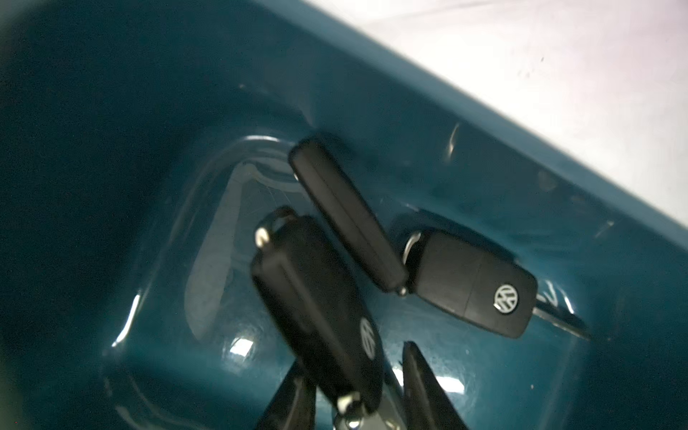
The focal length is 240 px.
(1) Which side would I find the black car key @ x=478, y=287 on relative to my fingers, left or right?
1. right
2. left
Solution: 1
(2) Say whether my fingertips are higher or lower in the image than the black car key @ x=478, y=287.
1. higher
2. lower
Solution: 2
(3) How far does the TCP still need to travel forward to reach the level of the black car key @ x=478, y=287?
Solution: 1.8 centimeters
